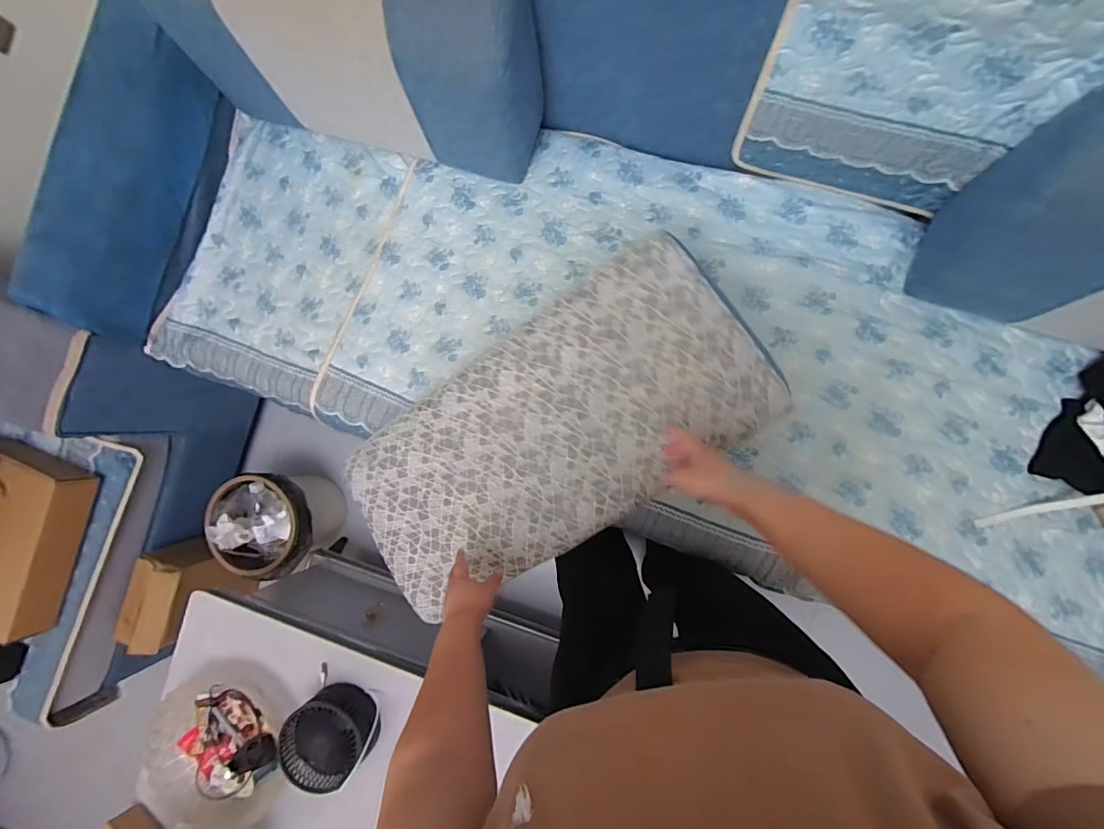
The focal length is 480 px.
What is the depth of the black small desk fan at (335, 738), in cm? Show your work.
Opposite edges: (366, 691), (291, 784)
True size ≈ 22.0 cm
Apparent size = sqrt((366 - 291)^2 + (784 - 691)^2) = 119 px
Depth = focal length * true size / apparent size = 480 * 22.0 / 119 = 88.7 cm
